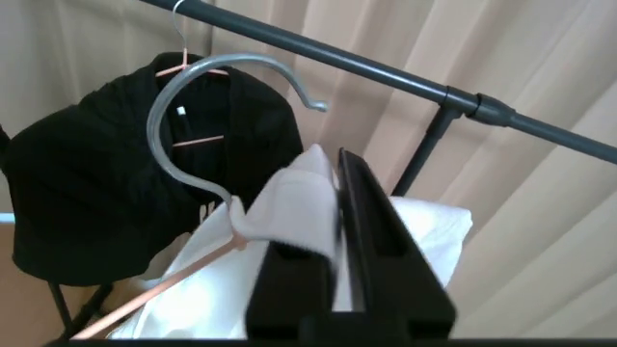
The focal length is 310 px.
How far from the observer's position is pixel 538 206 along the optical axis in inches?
28.68

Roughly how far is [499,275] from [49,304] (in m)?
1.544

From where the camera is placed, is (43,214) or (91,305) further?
(91,305)

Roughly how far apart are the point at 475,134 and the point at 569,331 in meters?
0.842

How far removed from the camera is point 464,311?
104.0cm

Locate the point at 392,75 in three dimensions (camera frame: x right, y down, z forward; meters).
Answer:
(0.121, -0.137, 0.433)

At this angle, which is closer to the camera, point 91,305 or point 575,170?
point 575,170

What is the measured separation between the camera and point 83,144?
49.9 cm

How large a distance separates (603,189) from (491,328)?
639 millimetres

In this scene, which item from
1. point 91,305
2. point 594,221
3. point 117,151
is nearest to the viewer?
point 117,151

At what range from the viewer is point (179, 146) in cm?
53.4

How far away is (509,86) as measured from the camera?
0.563 metres

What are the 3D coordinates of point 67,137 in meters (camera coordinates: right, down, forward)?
(-0.386, -0.058, 0.494)

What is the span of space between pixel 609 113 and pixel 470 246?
1.456 ft

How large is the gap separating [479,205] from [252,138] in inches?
22.77

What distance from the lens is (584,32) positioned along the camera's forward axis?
0.485 metres

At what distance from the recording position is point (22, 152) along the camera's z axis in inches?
19.13

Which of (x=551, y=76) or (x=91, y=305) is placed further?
(x=91, y=305)

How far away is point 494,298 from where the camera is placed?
96.6cm

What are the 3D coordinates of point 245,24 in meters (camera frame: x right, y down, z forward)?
(-0.088, -0.214, 0.445)

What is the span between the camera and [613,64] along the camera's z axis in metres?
0.502

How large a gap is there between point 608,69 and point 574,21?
0.110 m

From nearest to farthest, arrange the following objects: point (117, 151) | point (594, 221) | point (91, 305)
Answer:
1. point (117, 151)
2. point (594, 221)
3. point (91, 305)
